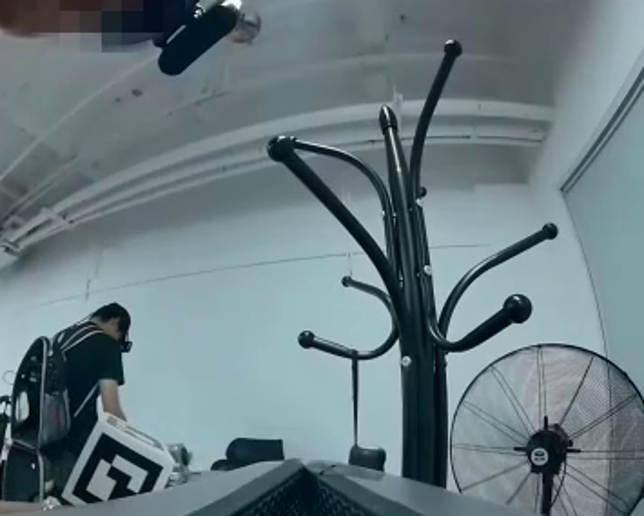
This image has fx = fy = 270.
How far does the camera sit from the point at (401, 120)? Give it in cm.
It's 155.6 cm away.
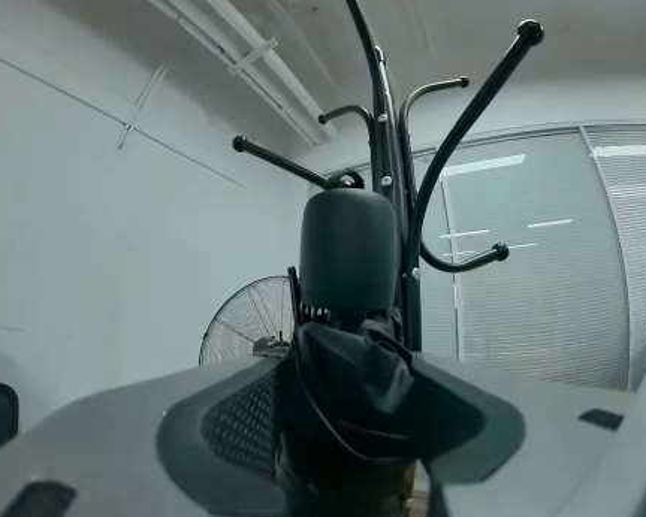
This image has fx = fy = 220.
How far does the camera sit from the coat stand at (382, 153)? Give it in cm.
It's 24.2 cm away.
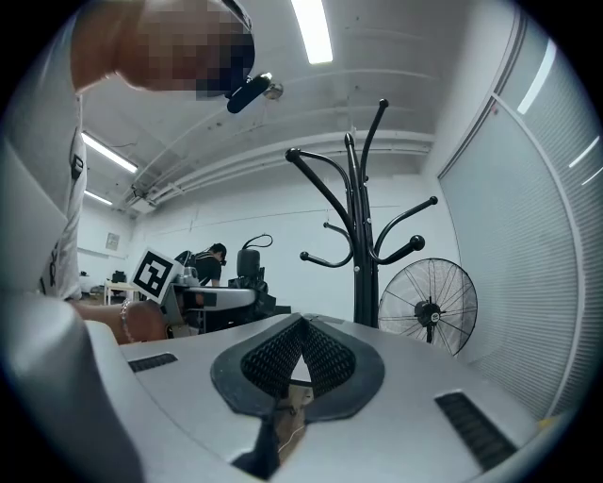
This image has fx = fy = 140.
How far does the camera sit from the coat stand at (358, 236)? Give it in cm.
It's 27.7 cm away.
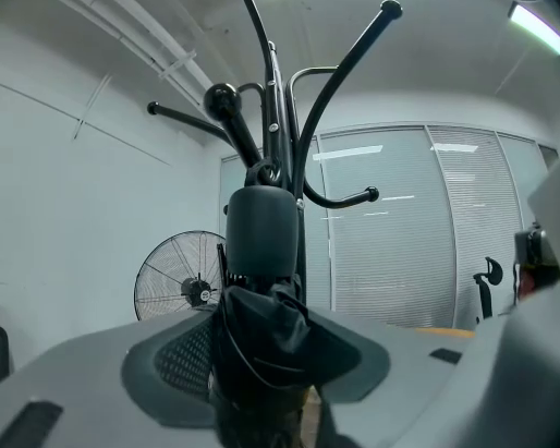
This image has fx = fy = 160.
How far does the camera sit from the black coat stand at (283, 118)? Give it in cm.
It's 20.0 cm away.
